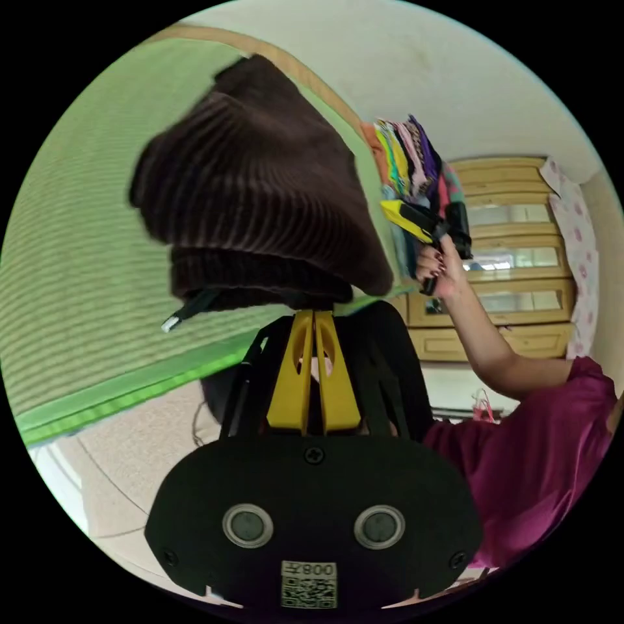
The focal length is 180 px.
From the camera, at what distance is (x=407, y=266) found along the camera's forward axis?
0.970 meters

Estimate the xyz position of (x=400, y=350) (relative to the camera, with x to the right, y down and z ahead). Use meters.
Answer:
(0.276, 0.099, 0.548)

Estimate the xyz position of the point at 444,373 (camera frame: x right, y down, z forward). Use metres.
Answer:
(1.712, 0.710, 1.982)

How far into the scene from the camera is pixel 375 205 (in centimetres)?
74.2

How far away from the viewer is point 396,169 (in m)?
0.854

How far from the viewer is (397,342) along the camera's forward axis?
1.831 ft

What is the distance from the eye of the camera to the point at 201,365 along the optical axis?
198 mm

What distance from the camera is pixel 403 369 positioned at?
20.34 inches

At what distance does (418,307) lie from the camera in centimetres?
202.5

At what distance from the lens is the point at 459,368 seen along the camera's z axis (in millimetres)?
1856

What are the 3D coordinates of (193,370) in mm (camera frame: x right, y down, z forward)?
(-147, 63, 189)

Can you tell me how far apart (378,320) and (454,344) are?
6.573ft

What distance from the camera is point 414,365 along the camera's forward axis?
1.742 ft
